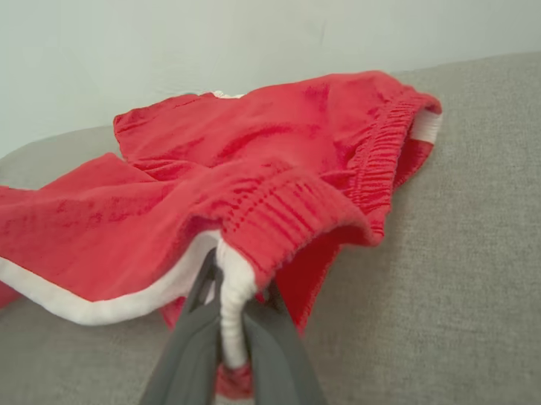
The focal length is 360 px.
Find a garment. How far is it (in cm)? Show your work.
Position in the image: (100, 247)
Edges: (45, 307), (439, 117)
Apparent span = √((439 − 45)² + (307 − 117)²) = 437 px
Real span ≈ 24.1 cm
Distance from the camera = focal length × real span ÷ apparent span = 360 × 24.1 ÷ 437 = 19.9 cm
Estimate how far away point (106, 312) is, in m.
0.165
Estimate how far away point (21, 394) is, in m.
0.197
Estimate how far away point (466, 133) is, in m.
0.210
